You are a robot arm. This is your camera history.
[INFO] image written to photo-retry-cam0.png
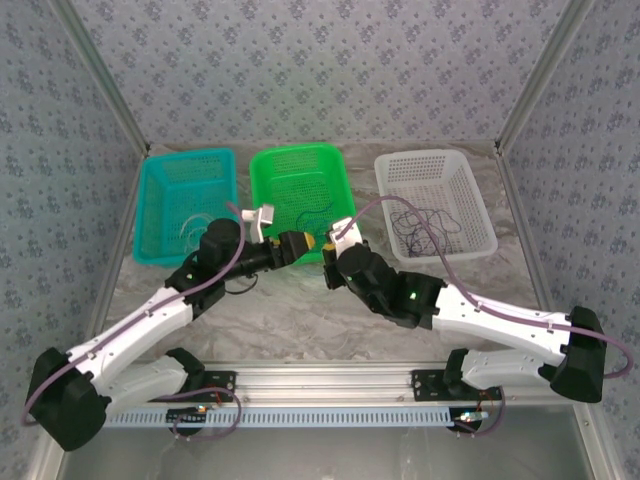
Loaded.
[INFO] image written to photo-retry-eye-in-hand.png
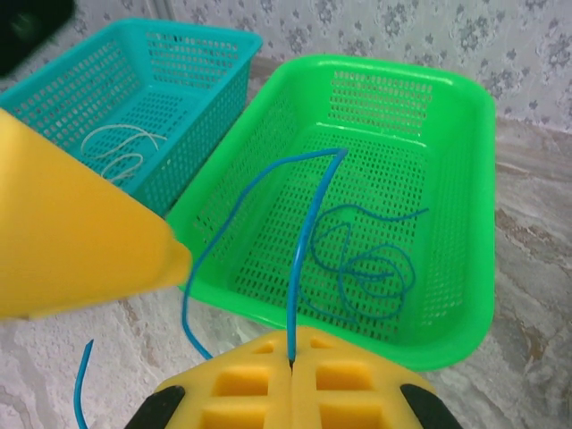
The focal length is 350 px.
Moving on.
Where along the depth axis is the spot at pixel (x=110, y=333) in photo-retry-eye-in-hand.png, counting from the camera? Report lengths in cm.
34.0cm
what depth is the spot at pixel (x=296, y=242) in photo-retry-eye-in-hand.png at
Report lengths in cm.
39.2cm
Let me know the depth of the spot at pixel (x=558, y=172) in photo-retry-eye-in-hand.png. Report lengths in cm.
45.1cm
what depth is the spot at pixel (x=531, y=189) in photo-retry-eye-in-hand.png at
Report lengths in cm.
43.5cm
